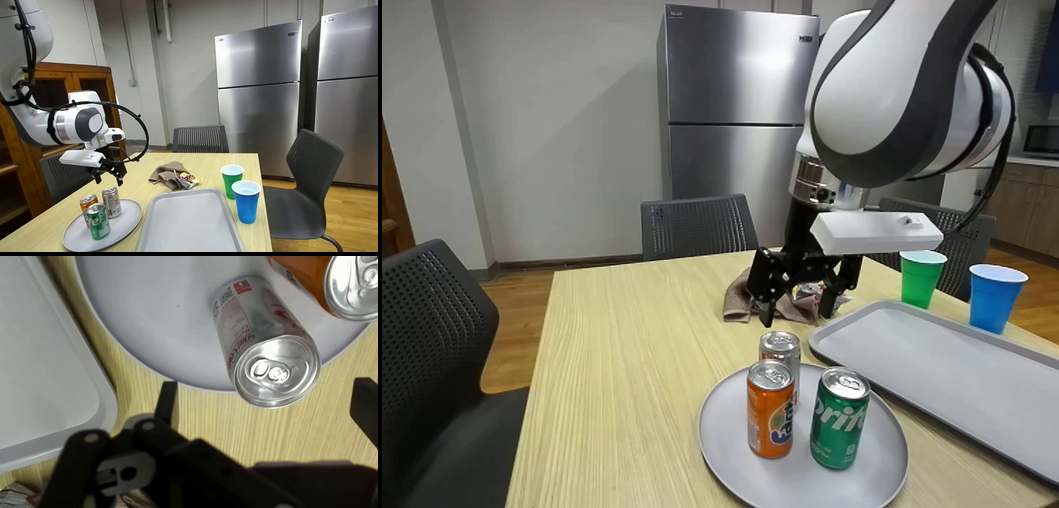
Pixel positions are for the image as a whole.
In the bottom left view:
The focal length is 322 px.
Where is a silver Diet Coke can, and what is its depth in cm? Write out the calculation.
Location: (235, 317)
Opposite edges: (227, 369), (293, 315)
Size in the image = sqrt((293 - 227)**2 + (369 - 315)**2) = 85 px
True size ~ 5.5 cm
Distance = focal length * true size / size in the image = 322 * 5.5 / 85 = 20.8 cm
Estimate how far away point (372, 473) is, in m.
0.089
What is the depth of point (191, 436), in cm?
35.6
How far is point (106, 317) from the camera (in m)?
0.268
